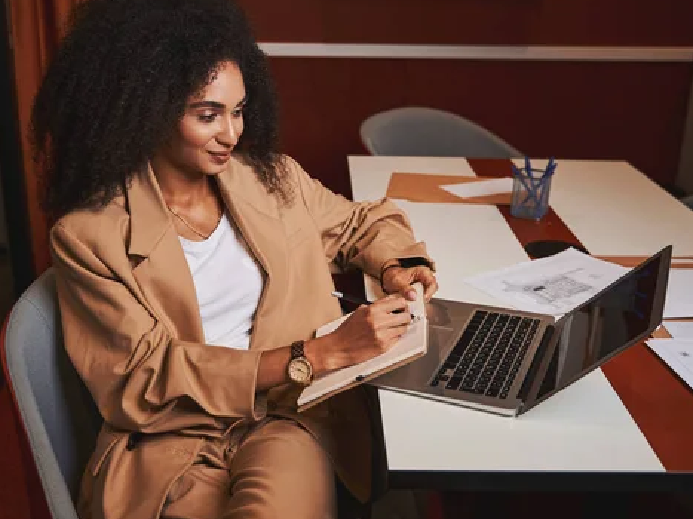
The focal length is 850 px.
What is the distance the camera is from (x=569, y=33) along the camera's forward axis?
367 centimetres

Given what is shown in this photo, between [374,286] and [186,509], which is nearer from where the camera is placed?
[186,509]

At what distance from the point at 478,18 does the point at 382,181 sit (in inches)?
60.8

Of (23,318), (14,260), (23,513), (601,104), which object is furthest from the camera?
(601,104)

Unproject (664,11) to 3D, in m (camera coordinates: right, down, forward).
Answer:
(1.34, -1.05, 3.65)

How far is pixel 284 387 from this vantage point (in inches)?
55.1

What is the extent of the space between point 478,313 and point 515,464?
45 cm

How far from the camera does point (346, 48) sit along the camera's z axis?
366cm

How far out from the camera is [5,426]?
2535 millimetres

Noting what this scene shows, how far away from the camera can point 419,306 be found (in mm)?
1427

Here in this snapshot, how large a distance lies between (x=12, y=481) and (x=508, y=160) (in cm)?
172

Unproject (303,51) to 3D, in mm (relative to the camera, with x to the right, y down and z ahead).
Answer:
(-186, -897, 3657)

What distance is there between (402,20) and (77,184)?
2531mm

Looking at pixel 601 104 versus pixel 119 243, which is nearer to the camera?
pixel 119 243

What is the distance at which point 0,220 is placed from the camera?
9.62ft

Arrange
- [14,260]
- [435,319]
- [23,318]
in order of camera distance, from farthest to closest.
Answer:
[14,260] > [435,319] > [23,318]

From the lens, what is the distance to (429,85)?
3.73 metres

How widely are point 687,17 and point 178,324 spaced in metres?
3.08

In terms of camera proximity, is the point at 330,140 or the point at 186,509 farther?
the point at 330,140

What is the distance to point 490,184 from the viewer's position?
7.82 feet

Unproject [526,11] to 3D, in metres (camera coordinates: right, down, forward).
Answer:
(0.75, -1.05, 3.62)

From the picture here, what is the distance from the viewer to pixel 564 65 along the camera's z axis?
3.72 metres

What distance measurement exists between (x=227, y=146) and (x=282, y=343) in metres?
0.35
